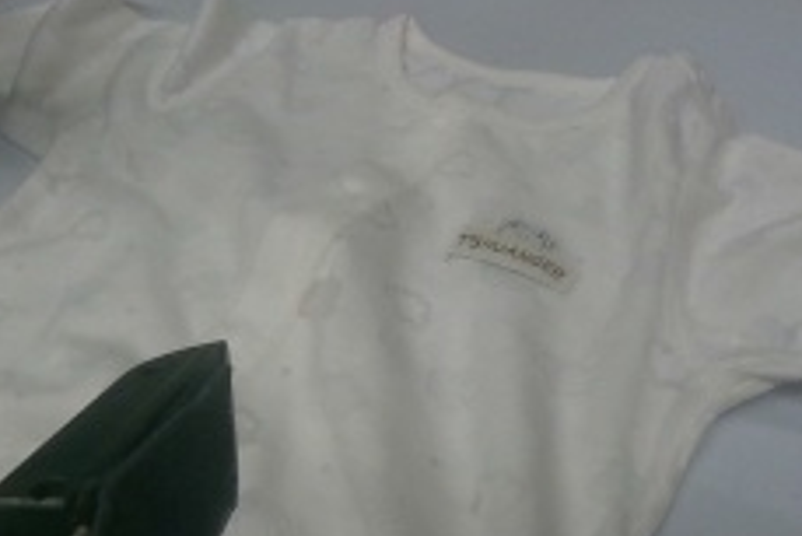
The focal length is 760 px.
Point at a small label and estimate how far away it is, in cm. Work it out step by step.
Position in the image: (516, 246)
Edges: (463, 232), (571, 264)
Size in the image = sqrt((571 - 463)**2 + (264 - 232)**2) = 113 px
Physical size ~ 3.7 cm
Distance from the camera = focal length * physical size / size in the image = 760 * 3.7 / 113 = 24.9 cm
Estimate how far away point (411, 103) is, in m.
0.312
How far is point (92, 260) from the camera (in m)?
0.257
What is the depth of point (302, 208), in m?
0.244
